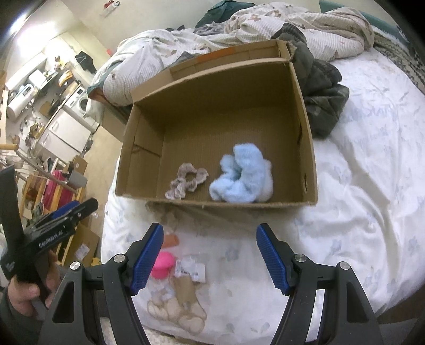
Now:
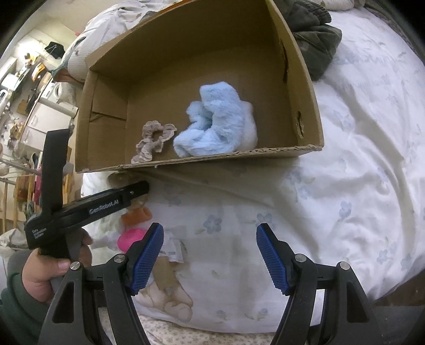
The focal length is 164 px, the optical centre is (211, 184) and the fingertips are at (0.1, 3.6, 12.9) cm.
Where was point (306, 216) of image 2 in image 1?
[304, 250]
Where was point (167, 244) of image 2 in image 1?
[191, 266]
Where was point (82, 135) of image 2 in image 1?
[124, 163]
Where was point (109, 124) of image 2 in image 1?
[146, 158]
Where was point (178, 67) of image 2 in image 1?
[211, 118]
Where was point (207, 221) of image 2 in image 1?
[227, 251]
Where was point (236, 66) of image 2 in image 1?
[261, 126]
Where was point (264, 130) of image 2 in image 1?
[279, 184]
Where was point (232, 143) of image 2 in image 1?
[254, 194]
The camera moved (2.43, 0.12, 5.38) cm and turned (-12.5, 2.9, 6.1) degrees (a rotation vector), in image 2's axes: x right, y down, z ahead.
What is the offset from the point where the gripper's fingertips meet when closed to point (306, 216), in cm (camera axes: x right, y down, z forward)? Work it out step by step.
In image 1: (304, 250)
Lens distortion: too large to triangulate
Depth ≈ 13.3 cm
Right of the camera ≈ 9.0 cm
Down from the camera ≈ 3.0 cm
From the fingertips = (right, down, depth) - fingertips = (9.0, 3.0, 13.3) - (0.1, 3.6, 12.9) = (8.9, -0.6, 0.4) cm
Between the fingers? no
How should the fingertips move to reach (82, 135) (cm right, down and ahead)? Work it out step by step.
In image 1: (124, 163)
Lens distortion: too large to triangulate
Depth ≈ 18.0 cm
Right of the camera ≈ -19.3 cm
Down from the camera ≈ -7.2 cm
From the fingertips = (right, down, depth) - fingertips = (-19.3, -7.2, 18.0) - (0.1, 3.6, 12.9) = (-19.4, -10.8, 5.1) cm
Between the fingers? no
